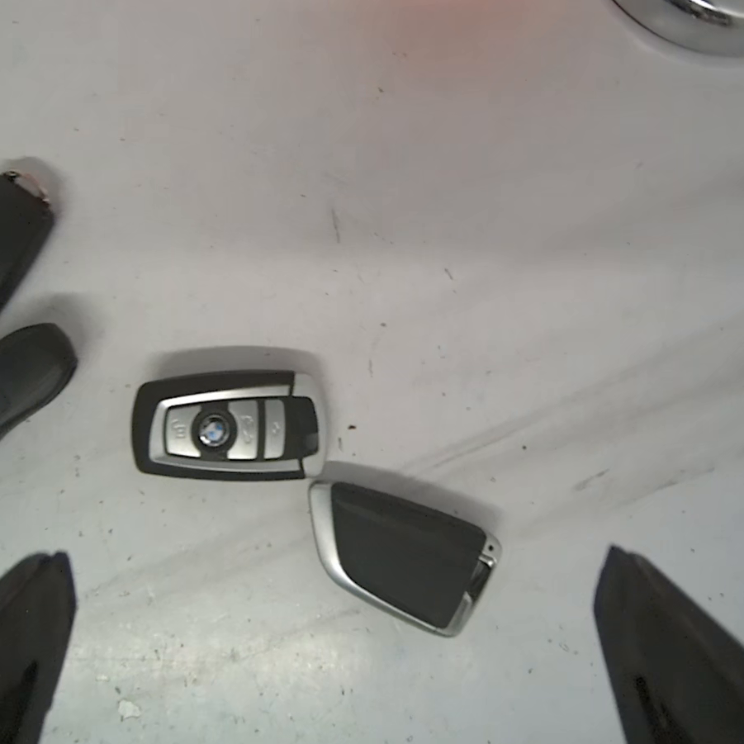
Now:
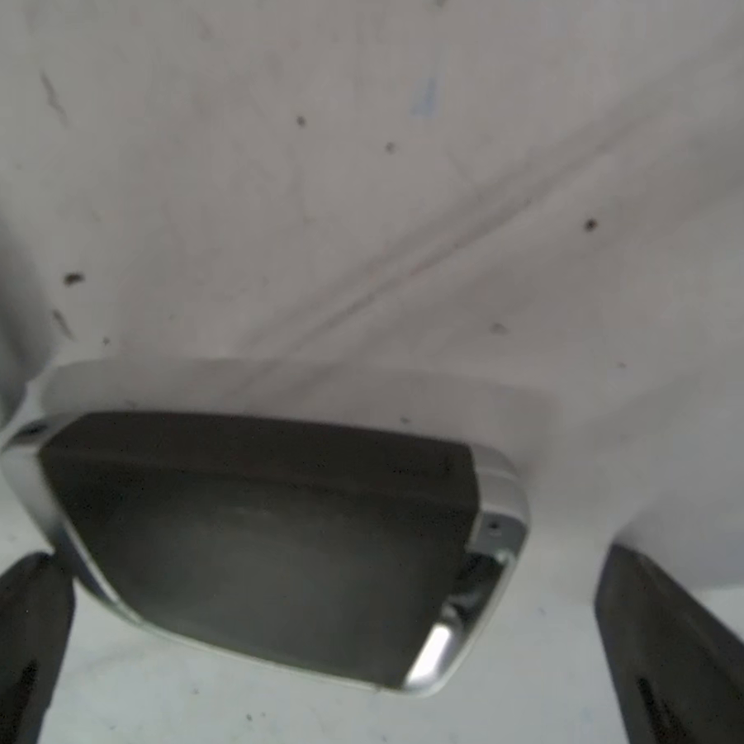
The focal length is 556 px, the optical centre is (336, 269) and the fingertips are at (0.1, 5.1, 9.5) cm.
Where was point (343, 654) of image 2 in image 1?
[422, 613]
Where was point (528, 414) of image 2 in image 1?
[501, 518]
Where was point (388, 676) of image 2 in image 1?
[439, 625]
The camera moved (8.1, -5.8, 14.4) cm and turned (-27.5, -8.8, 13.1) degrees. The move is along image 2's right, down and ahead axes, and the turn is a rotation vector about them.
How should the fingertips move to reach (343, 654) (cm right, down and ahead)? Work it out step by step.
Match in image 1: (422, 613)
Lens distortion: small
Without the rotation = (422, 613) rotated by (27.5, 8.8, -13.1) degrees = (534, 285)
Disparity in y = 285 - 654 = -369 px
Pixels from centre = 285 - 269 = 16 px
Depth = (focal length * move down - pixels from centre * move ahead) / disparity = (556 * (-5.8) - 16 * 14.4) / (-369) = (-3224.8 - 230.4) / (-369) = -3455.2 / (-369) = 9.4 cm
Right of the camera ≈ 0.1 cm
Down from the camera ≈ 6.0 cm
From the fingertips = (right, down, depth) - fingertips = (0.1, 6.0, 9.4) - (0.1, 5.1, 9.5) = (0.0, 0.9, -0.1) cm
Would closing now pinch that exact spot? yes
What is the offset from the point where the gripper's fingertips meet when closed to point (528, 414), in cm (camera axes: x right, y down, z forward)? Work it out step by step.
Match in image 1: (501, 518)
Lens distortion: small, but non-square pixels can throw off triangulation
Estimated depth ≈ 8.5 cm
Right of the camera = (x - centre x) * depth / focal length = (528 - 336) * 8.5 / 556 = 2.9 cm
Down from the camera = (y - centre y) * depth / focal length = (414 - 269) * 8.5 / 556 = 2.2 cm
From the fingertips = (right, down, depth) - fingertips = (2.9, 2.2, 8.5) - (0.1, 5.1, 9.5) = (2.8, -2.9, -1.0) cm
Would closing now pinch that exact spot? no
